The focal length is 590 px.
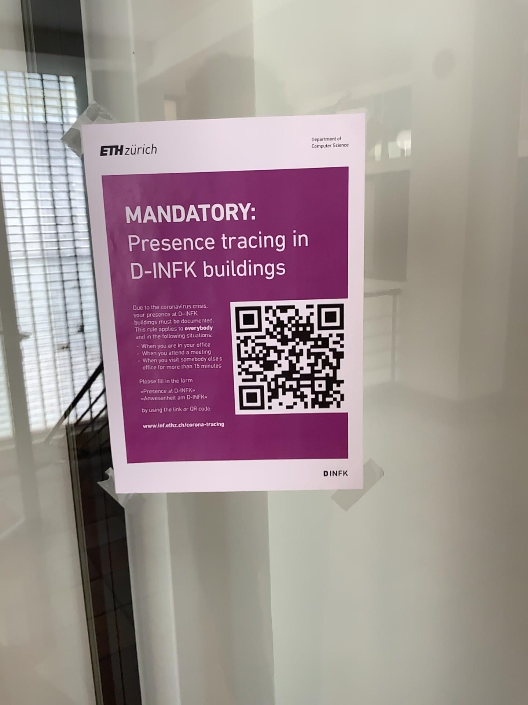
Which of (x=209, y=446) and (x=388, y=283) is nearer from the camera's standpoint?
(x=209, y=446)

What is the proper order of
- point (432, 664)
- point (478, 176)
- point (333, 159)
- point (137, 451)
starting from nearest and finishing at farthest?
point (333, 159) < point (137, 451) < point (478, 176) < point (432, 664)

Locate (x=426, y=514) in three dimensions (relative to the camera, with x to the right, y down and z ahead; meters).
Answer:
(0.28, 0.29, 1.00)

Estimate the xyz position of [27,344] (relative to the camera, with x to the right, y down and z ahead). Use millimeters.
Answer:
(-457, -1, 1144)

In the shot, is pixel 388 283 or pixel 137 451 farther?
pixel 388 283

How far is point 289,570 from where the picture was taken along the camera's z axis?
3.94 feet

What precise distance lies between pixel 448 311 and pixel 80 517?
2.27 ft

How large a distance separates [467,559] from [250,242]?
757 mm

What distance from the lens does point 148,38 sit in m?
0.85

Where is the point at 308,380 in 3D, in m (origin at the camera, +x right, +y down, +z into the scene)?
(0.04, 0.03, 0.48)

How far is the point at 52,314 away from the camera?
1038 millimetres

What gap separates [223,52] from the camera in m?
0.96

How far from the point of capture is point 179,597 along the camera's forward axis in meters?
1.01

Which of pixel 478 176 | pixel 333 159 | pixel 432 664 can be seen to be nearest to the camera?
pixel 333 159

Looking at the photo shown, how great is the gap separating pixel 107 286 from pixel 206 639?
859 mm

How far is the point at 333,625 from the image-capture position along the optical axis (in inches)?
45.6

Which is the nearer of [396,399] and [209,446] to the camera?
[209,446]

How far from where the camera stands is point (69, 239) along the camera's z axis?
91 centimetres

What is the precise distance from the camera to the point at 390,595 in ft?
3.51

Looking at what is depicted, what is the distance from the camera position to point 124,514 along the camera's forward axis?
1017mm

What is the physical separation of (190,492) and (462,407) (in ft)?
1.51

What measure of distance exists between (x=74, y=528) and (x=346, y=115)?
33.2 inches

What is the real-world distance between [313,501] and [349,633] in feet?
0.87
